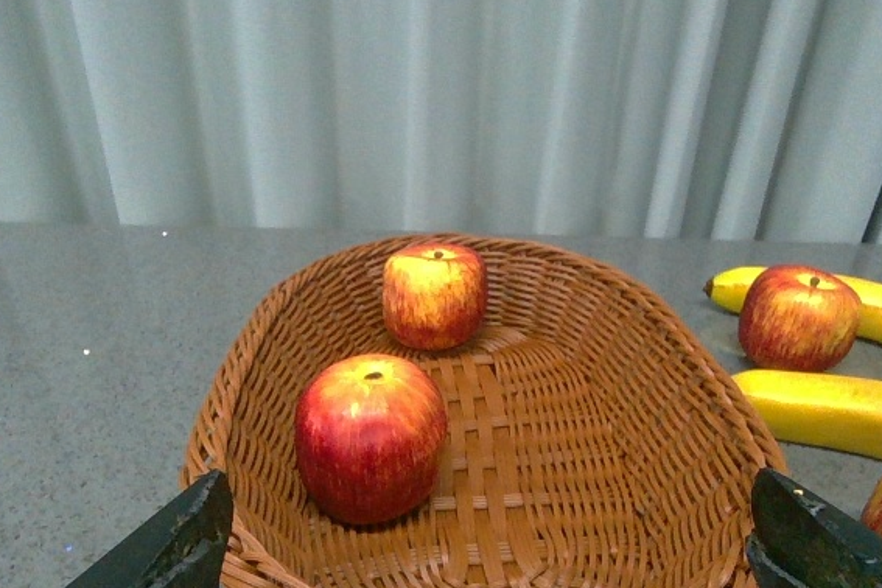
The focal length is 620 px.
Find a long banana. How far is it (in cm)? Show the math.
Location: (836, 411)
Edge pixels: (821, 445), (836, 375)
Span in the image = sqrt((836 - 821)^2 + (445 - 375)^2) = 72 px
True span: about 4.1 cm
Depth = focal length * true span / span in the image = 620 * 4.1 / 72 = 35.3 cm
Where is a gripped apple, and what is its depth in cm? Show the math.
Location: (372, 411)
Edge pixels: (367, 355), (376, 521)
Span in the image = sqrt((376 - 367)^2 + (521 - 355)^2) = 166 px
True span: about 7.3 cm
Depth = focal length * true span / span in the image = 620 * 7.3 / 166 = 27.3 cm
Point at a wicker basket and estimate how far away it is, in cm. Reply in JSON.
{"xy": [570, 565], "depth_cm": 26.0}
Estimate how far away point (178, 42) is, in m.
0.615
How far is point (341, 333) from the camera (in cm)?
41.0
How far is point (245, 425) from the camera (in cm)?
27.6
